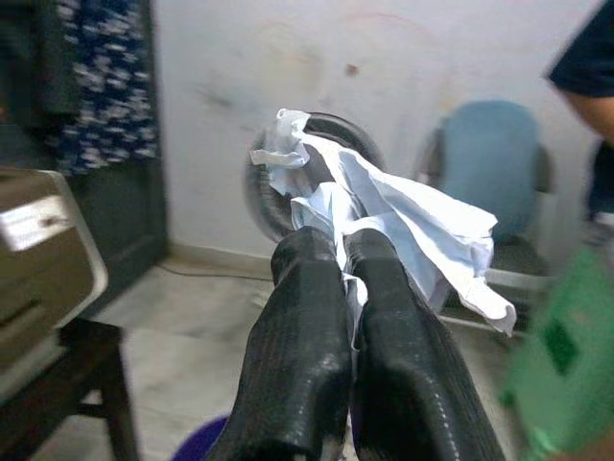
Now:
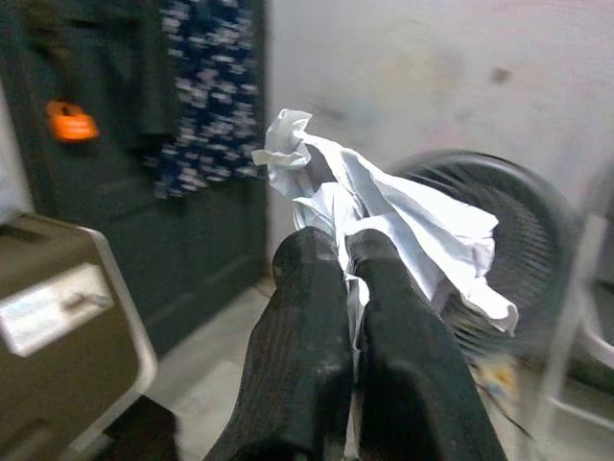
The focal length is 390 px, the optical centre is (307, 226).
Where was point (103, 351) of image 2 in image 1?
[69, 261]
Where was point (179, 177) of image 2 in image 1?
[82, 156]
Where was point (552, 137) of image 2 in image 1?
[390, 117]
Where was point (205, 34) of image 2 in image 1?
[97, 23]
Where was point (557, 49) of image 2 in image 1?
[387, 51]
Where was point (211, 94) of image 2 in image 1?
[107, 80]
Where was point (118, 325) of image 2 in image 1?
[77, 243]
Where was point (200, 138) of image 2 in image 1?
[99, 121]
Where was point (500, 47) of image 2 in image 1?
[348, 48]
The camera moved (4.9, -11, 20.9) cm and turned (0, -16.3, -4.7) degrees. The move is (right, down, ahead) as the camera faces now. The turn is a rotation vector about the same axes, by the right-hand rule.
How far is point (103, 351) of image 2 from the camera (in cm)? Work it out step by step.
Match in image 1: (69, 261)
Lens distortion: small
Without the rotation = (69, 261) rotated by (0, 16.3, 4.7) degrees = (200, 244)
Parallax in y = 244 − 351 = -107 px
Pixels from centre = 244 − 226 = 18 px
Depth = (focal length × move down − pixels from centre × move ahead) / parallax = (390 × (-11) − 18 × 20.9) / (-107) = (-4290 − 376.2) / (-107) = -4666.2 / (-107) = 43.6 cm
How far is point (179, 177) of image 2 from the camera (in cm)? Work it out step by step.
Match in image 1: (82, 156)
Lens distortion: small
Without the rotation = (82, 156) rotated by (0, 16.3, 4.7) degrees = (217, 151)
Parallax in x = 217 − 179 = 38 px
Pixels from centre = 217 − 307 = -90 px
Depth = (focal length × move right − pixels from centre × move ahead) / parallax = (390 × 4.9 − (-90) × 20.9) / 38 = (1911 − (-1881)) / 38 = 3792 / 38 = 99.8 cm
